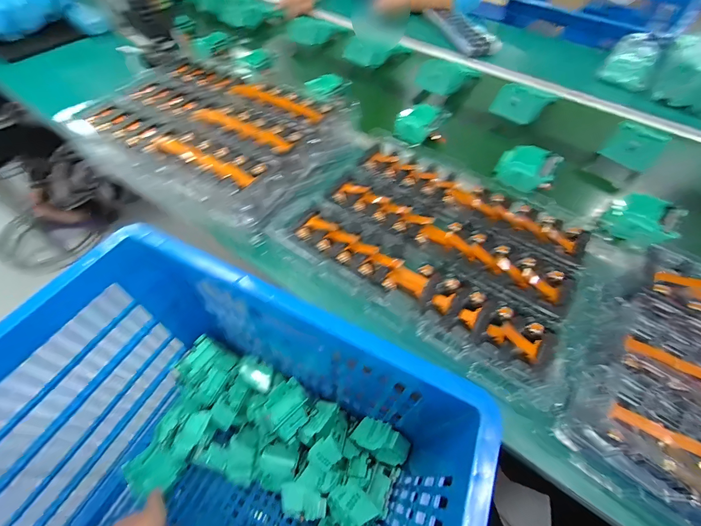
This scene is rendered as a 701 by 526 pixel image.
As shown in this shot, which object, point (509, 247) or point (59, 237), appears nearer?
point (509, 247)

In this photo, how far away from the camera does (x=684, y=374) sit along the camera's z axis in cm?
31.1

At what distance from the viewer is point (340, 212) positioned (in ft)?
1.404

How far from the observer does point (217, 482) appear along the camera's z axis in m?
0.556

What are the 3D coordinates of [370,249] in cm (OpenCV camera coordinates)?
(2.6, -1.7, 39.2)

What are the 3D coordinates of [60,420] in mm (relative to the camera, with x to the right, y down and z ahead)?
(-368, 200, 390)

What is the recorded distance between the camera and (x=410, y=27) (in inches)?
44.69

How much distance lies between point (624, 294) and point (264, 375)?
1.791 ft

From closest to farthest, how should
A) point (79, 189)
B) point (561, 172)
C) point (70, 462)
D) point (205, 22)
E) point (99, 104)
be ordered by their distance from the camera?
point (70, 462) → point (99, 104) → point (561, 172) → point (205, 22) → point (79, 189)

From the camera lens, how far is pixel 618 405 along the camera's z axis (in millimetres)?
295

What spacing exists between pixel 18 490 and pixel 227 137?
521 mm

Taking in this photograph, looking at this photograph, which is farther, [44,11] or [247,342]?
[44,11]

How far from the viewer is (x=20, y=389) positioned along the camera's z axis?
336mm

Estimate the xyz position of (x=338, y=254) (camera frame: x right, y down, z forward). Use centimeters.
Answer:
(-1.5, -1.1, 38.8)

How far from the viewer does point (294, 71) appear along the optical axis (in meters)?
0.885

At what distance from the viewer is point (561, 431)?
0.297 meters

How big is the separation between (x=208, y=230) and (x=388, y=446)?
42.3cm

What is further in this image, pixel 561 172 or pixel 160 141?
pixel 561 172

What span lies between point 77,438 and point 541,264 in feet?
2.172

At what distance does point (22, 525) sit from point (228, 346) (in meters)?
0.323

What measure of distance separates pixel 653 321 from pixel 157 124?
0.697 m

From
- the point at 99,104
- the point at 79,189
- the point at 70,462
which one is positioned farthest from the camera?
the point at 79,189

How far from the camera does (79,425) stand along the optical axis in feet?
1.367
